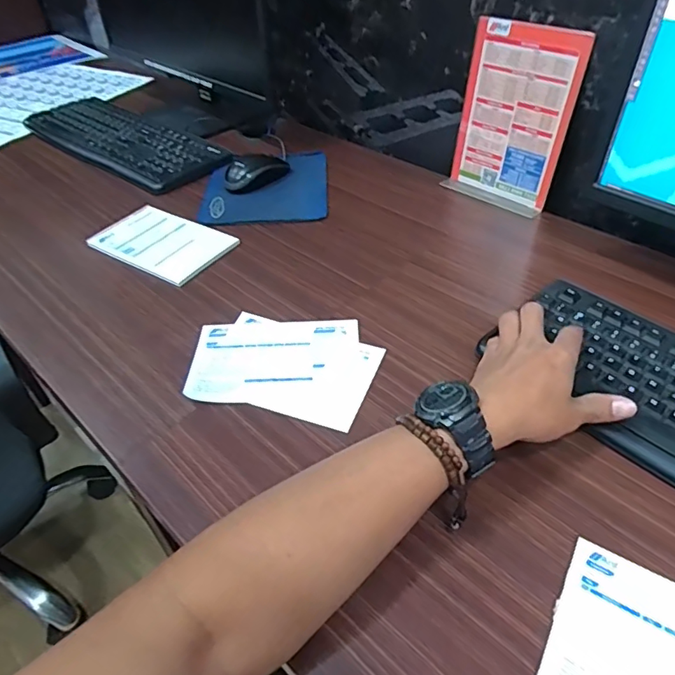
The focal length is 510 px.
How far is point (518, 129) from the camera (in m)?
0.64
